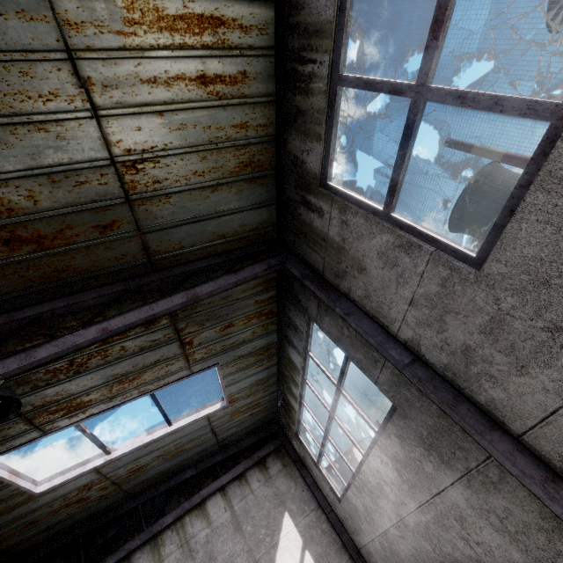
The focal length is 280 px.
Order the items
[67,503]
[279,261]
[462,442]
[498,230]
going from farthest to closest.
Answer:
[67,503] > [279,261] > [462,442] > [498,230]

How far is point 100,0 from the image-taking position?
8.32 feet

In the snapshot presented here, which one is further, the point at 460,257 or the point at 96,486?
the point at 96,486

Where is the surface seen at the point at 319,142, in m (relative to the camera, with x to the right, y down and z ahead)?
(0.45, -1.63, 3.31)

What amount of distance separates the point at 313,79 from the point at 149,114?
187 centimetres

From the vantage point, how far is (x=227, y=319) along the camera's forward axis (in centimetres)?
579

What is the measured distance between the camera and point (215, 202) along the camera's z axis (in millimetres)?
4172

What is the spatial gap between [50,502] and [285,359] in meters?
6.49

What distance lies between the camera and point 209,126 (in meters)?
3.54

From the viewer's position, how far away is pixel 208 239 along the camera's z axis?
449cm

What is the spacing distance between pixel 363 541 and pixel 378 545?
0.95 meters

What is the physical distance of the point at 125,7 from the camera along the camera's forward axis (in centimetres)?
263

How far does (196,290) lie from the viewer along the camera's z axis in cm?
405

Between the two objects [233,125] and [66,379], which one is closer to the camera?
[233,125]

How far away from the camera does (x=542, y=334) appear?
209 cm

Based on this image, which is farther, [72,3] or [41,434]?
[41,434]

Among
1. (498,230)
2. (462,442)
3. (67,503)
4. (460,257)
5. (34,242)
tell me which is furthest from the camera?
(67,503)

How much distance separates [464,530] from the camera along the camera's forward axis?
3637mm

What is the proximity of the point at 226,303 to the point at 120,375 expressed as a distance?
2.39 m

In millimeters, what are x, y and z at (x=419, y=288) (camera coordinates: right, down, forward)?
(1402, 67, 2867)

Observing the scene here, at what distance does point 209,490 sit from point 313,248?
863 cm

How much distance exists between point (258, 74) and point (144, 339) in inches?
177

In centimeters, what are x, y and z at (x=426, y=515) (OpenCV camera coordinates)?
(219, 353, 426)
